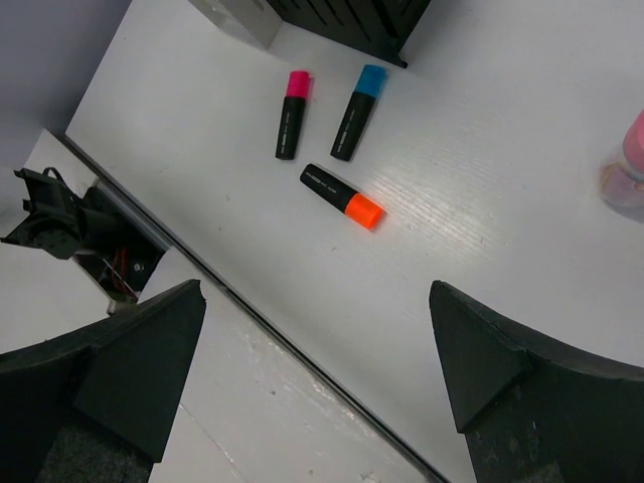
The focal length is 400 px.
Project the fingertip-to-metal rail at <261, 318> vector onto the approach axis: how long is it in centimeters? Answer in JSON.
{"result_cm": 14.3}

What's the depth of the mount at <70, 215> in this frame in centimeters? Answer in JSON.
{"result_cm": 46.6}

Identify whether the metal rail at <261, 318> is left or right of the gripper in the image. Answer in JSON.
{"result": "left"}

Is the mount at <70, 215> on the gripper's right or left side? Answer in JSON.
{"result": "left"}

